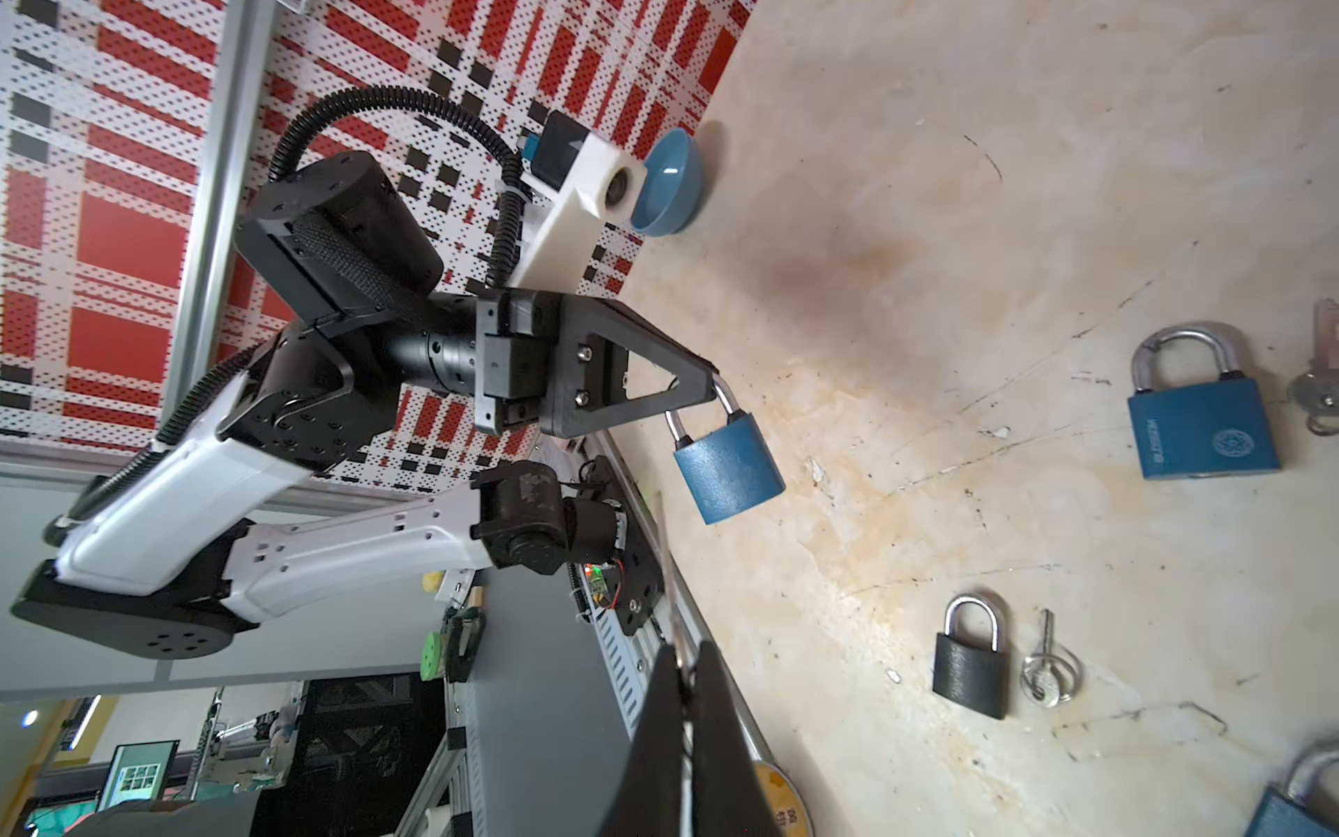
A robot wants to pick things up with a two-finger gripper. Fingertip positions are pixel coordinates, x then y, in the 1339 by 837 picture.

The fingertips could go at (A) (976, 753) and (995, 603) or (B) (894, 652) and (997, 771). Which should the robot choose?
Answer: A

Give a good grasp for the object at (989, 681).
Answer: [[918, 653], [1037, 695]]

